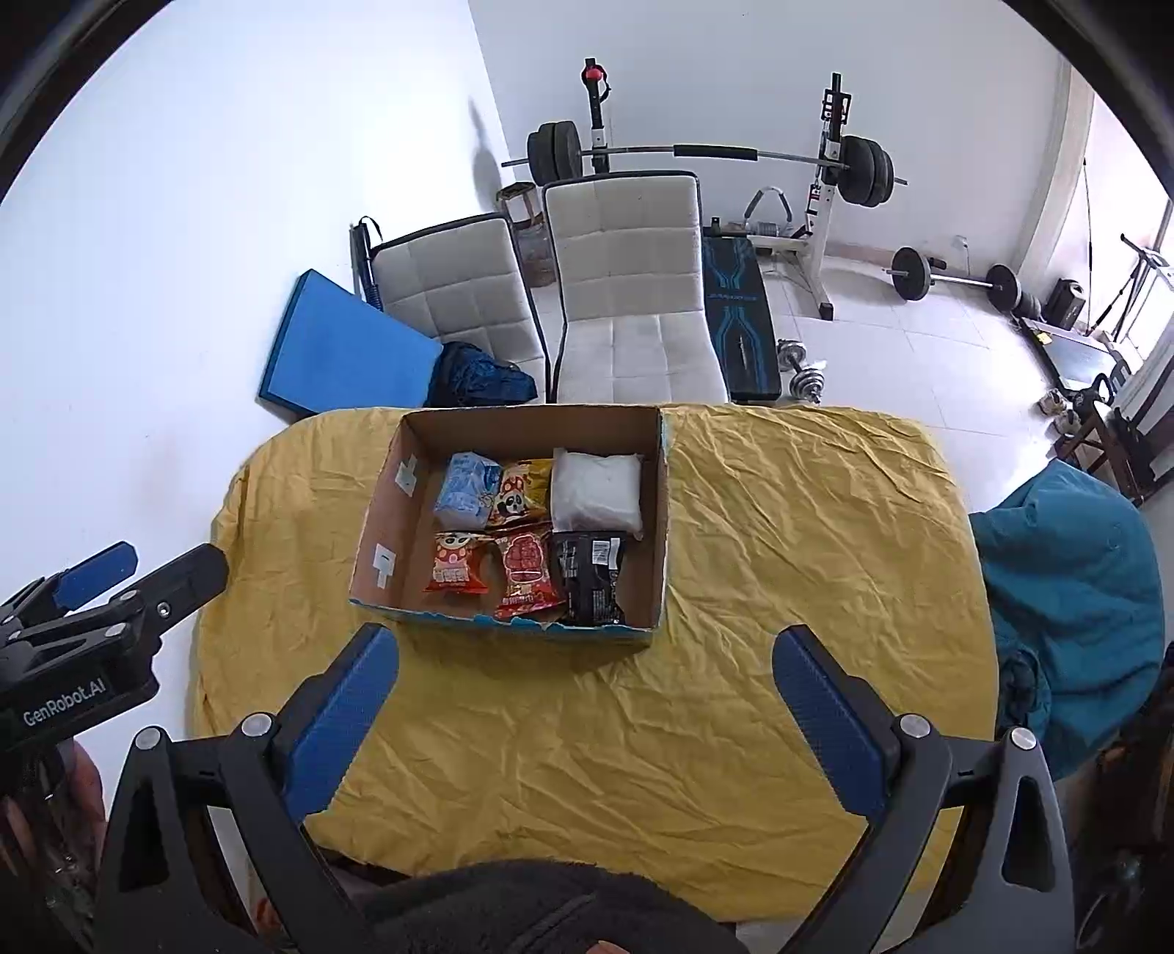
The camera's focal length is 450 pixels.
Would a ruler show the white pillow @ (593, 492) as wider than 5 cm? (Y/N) Y
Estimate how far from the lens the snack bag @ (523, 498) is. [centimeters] That's 54.5 cm.
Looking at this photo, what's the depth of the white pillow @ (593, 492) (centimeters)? About 51.0 cm.
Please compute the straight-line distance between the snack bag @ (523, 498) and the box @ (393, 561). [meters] Just about 0.185 m.
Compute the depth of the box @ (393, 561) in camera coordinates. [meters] Maybe 0.531 m.
